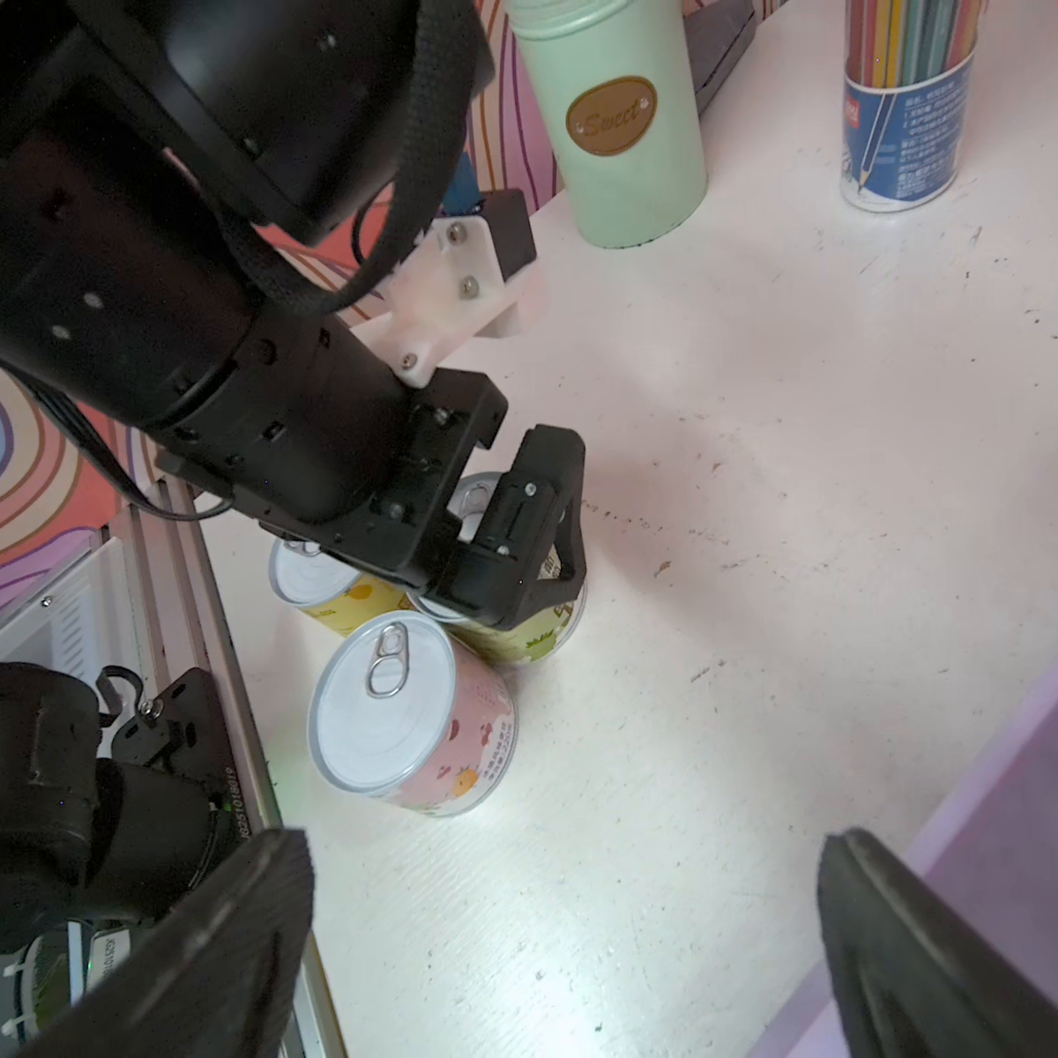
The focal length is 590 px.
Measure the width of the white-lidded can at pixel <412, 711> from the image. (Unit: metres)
0.093 metres

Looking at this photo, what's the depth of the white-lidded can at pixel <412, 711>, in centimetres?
24.9 centimetres

